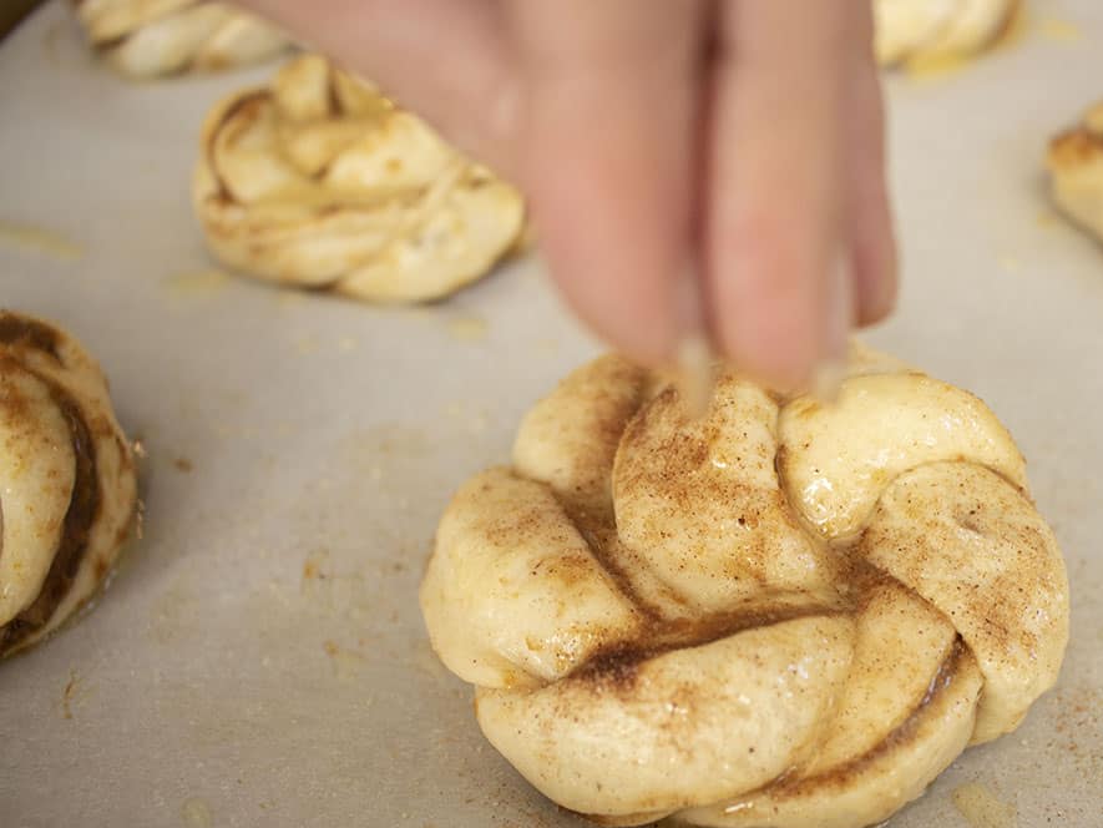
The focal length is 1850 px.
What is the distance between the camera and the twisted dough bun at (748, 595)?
About 10.0 inches.
